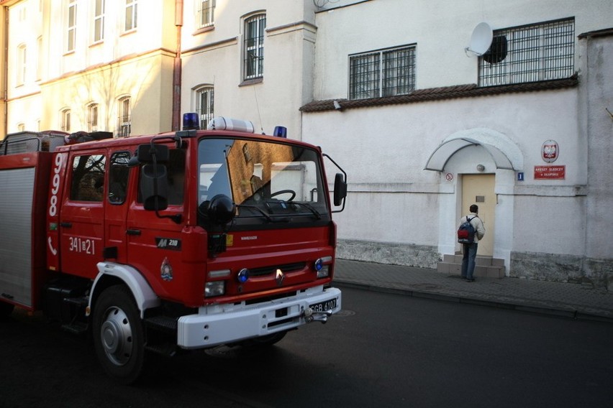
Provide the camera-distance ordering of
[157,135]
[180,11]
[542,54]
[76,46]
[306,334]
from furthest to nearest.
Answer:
[76,46], [180,11], [542,54], [306,334], [157,135]

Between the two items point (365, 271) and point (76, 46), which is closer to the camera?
point (365, 271)

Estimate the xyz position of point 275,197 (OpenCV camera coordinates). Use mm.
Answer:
(-307, -61, 5438)

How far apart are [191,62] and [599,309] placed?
14.9 metres

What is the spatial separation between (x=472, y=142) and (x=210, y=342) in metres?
9.27

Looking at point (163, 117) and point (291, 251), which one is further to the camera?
point (163, 117)

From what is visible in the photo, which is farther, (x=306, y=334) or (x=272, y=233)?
(x=306, y=334)

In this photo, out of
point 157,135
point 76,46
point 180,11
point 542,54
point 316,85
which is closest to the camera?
point 157,135

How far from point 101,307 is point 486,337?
196 inches

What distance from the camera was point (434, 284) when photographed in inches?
436

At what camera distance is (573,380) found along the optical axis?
18.4ft

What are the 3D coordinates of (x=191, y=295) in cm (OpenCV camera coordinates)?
(-97, 77, 456)

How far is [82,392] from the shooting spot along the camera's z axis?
4.96m

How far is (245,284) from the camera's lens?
16.0 feet

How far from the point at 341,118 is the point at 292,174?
30.5 feet

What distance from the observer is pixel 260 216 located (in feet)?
16.7

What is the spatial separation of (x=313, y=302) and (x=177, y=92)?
15261mm

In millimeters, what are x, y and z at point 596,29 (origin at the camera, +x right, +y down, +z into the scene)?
(5924, -3569, 11062)

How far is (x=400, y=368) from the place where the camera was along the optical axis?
5855 mm

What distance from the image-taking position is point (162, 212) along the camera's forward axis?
486cm

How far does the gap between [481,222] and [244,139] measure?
7.53m

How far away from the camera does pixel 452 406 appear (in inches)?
188

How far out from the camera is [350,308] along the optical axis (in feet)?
29.8
